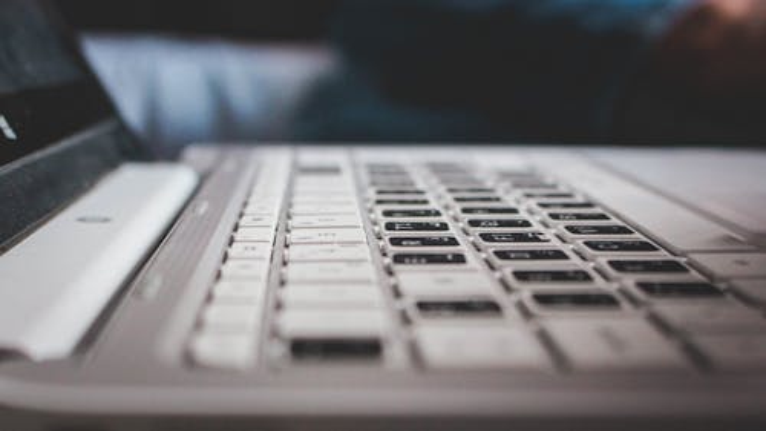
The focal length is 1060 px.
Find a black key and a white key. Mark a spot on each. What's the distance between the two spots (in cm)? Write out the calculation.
Black key: at (336, 348), depth ≈ 13.1 cm
White key: at (613, 344), depth ≈ 13.1 cm
Gap in the image plane ≈ 3.4 cm
Depth gap = 13.1 - 13.1 = 0.0 cm
Distance = √(gap in the image plane² + depth gap²) = √(3.4² + 0.0²) = 3.4 cm
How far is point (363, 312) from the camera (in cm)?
13.8
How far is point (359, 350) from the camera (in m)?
0.131
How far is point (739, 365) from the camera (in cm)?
12.8
